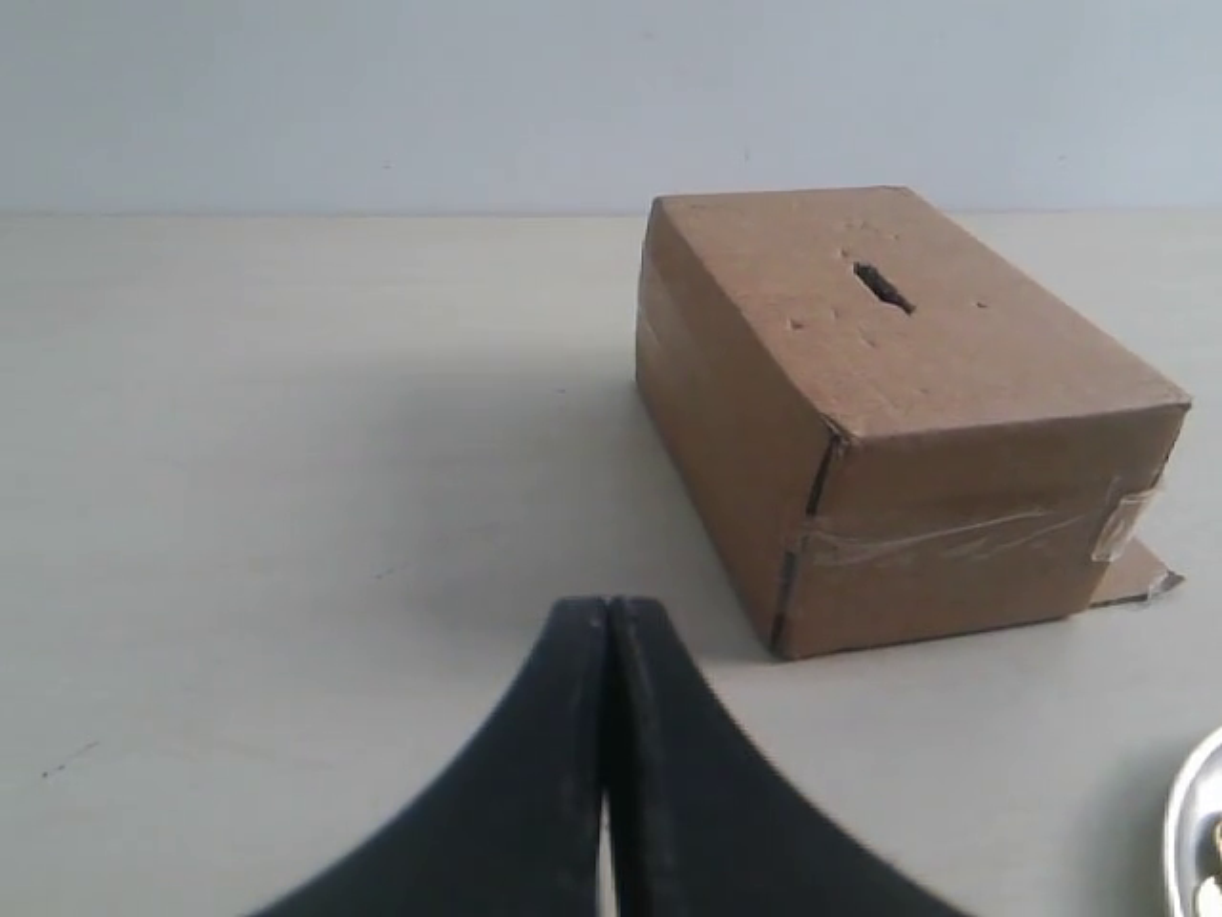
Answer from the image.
Let's figure out how wide the box at pixel [896, 409] is. Use inches. -> 8.3 in
How far is the box at pixel [896, 409] located from the plate at pixel [1196, 841] in inches? -> 6.2 in
How much distance separates the camera from the plate at pixel [1196, 841] in inches? -> 11.3 in
